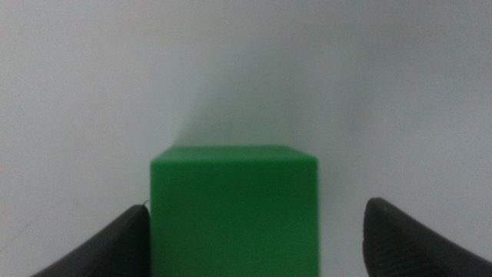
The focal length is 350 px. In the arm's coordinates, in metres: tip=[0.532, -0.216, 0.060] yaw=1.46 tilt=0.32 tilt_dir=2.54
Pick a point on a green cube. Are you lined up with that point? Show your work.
Green cube: at (234, 209)
Spot straight below the gripper: (257, 229)
Gap right in the image ~ -0.008 m
Gap up in the image ~ 0.009 m
Image right, in the arm's axes = (cos(yaw), sin(yaw)) = (cos(1.46), sin(1.46)) = (0.111, 0.994)
Image up, in the arm's axes = (-sin(yaw), cos(yaw)) = (-0.994, 0.111)
Move = gap right * image right + gap up * image up = -0.008 * (0.111, 0.994) + 0.009 * (-0.994, 0.111) = (-0.010, -0.007) m
New position = tip + move = (0.532, -0.216) + (-0.010, -0.007) = (0.522, -0.223) m
Length of the move = sqrt((-0.010)**2 + (-0.007)**2) = 0.012 m
Lined up (within 0.02 m)? 0.012 < 0.02, so yes
